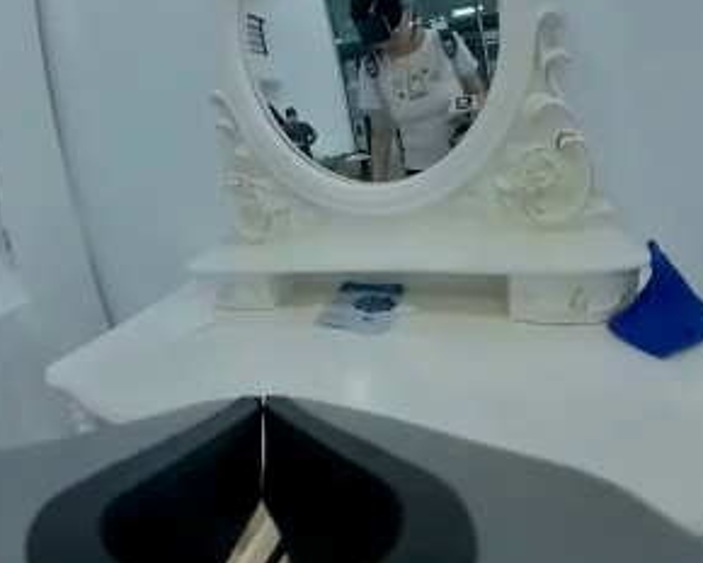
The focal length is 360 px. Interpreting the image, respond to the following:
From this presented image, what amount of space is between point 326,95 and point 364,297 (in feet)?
1.20

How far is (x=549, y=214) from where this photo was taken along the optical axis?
1.817 feet

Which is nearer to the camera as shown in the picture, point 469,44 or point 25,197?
point 469,44

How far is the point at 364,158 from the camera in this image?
63.1 cm

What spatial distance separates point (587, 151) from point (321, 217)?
1.472 feet

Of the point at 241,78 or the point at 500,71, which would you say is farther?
the point at 241,78

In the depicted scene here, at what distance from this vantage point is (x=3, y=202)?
28.58 inches

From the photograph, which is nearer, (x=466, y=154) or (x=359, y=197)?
(x=466, y=154)

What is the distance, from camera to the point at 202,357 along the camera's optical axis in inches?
21.13

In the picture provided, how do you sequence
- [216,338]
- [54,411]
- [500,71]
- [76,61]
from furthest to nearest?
[54,411]
[76,61]
[216,338]
[500,71]

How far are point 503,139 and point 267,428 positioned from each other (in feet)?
1.83

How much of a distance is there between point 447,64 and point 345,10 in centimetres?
19.9

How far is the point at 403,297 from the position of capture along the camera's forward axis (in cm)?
64.2

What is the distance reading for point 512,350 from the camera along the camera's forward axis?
47.9cm

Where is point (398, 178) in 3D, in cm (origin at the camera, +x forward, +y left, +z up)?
(62.7, -8.6, 17.5)

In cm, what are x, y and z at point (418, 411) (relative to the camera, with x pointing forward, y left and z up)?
(40.9, -7.4, -14.1)

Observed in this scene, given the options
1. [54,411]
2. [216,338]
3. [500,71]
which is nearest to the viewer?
[500,71]

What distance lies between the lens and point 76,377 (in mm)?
487

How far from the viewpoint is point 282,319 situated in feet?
2.06

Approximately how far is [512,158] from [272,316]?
46.5 cm

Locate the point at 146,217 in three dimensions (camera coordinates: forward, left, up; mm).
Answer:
(863, 542, 160)

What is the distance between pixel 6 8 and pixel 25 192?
0.61 m

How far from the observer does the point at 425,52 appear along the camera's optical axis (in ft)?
1.74
